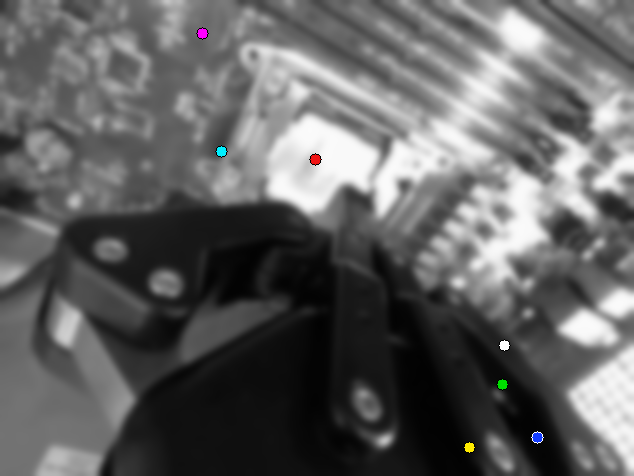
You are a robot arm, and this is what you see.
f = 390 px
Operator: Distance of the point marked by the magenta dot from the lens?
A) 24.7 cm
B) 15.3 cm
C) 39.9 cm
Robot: B
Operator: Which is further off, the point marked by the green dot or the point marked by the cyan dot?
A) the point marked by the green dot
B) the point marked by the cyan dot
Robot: B
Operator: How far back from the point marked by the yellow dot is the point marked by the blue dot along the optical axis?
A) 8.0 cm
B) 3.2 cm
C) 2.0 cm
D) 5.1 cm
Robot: C
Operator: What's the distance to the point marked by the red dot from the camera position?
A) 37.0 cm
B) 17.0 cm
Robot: B
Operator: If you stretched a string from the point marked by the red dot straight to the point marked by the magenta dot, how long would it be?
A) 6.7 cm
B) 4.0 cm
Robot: A
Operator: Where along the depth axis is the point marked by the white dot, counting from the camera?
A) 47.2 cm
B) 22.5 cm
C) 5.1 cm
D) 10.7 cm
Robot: D
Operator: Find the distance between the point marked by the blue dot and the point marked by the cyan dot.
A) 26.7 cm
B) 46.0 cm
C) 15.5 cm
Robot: C
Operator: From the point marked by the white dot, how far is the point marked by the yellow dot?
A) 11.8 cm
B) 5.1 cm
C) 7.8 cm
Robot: B
